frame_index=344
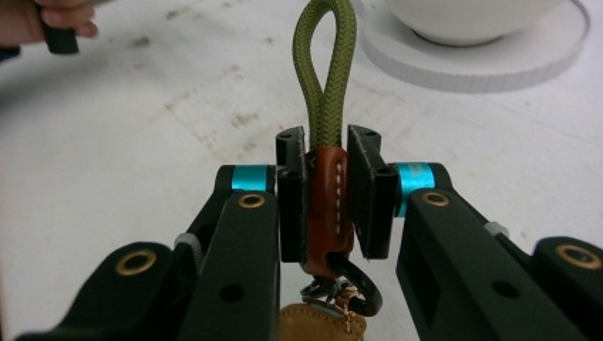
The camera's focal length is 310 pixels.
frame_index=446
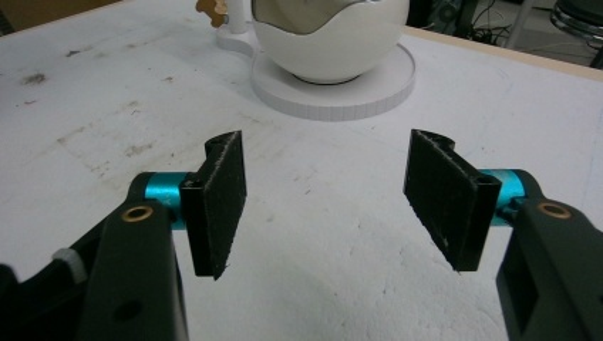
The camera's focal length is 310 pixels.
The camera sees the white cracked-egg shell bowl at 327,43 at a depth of 9.0 in.
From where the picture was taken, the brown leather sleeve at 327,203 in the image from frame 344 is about 3.9 in away.
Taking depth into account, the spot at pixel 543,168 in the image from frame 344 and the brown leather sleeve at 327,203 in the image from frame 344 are 5.6 in apart.
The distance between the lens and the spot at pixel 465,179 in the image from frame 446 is 3.1 in.
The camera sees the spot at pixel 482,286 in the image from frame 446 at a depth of 6.3 in.
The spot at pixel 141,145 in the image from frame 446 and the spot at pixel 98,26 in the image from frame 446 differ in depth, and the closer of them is the spot at pixel 141,145 in the image from frame 446.
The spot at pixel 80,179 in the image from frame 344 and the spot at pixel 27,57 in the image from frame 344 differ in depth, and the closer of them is the spot at pixel 80,179 in the image from frame 344.
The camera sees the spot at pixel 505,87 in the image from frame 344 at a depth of 8.1 in.
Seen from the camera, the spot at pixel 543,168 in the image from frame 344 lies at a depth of 6.6 in.
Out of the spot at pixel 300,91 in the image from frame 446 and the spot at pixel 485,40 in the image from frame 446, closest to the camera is the spot at pixel 300,91 in the image from frame 446.
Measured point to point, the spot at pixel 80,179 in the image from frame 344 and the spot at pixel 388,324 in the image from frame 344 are 8.8 in apart.
